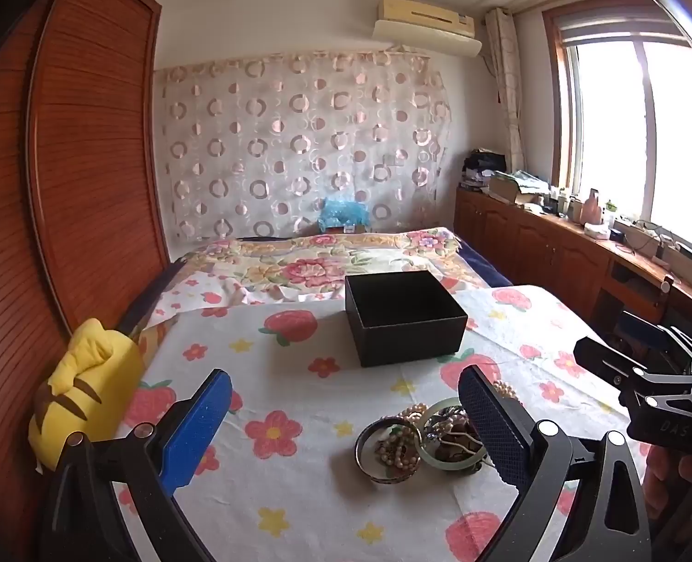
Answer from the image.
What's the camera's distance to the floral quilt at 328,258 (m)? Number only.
1.327
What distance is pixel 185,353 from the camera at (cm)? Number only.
32.8
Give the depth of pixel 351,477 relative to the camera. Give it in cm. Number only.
19.3
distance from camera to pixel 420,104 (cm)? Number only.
185.1
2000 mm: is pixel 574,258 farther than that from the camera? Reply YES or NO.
NO
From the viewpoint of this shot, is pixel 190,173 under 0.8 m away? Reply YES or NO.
NO
